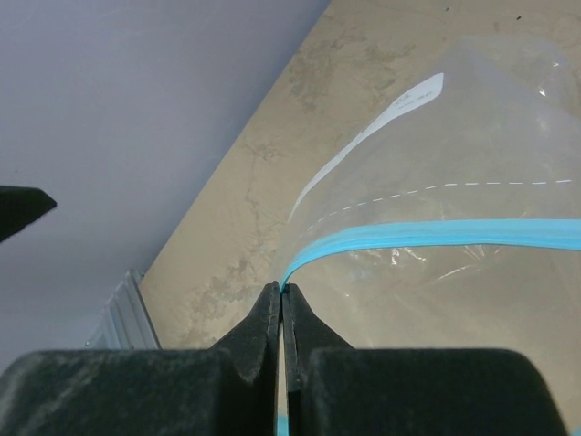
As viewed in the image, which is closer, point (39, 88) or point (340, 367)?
point (340, 367)

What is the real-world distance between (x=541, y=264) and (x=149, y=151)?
49.9 centimetres

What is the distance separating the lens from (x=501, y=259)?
28.8 cm

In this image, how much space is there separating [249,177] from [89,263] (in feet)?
0.952

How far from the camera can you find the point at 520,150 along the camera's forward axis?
307 mm

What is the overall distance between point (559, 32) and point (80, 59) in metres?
0.505

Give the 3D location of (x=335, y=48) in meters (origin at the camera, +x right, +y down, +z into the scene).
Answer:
(0.060, -0.223, 0.527)

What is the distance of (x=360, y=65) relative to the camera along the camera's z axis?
481 mm

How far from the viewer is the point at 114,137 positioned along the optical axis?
54.0 cm

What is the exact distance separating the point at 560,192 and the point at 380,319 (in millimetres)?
163

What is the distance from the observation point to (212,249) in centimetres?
53.5

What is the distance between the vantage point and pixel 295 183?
475 mm

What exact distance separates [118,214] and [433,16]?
49.1 centimetres

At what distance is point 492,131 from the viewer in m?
0.329

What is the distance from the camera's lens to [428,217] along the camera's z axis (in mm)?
335

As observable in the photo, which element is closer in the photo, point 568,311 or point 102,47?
point 568,311

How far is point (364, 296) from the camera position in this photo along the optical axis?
35.0cm

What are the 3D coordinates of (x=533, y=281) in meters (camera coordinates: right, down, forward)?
(0.165, 0.043, 0.268)

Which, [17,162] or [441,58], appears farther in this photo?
[17,162]

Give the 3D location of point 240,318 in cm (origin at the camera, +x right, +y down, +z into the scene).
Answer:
(-5.6, 11.4, 44.6)

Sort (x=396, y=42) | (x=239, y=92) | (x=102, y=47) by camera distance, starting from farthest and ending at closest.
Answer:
1. (x=239, y=92)
2. (x=102, y=47)
3. (x=396, y=42)

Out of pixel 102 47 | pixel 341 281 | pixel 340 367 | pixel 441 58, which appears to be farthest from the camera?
pixel 102 47

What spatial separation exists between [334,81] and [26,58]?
0.365m
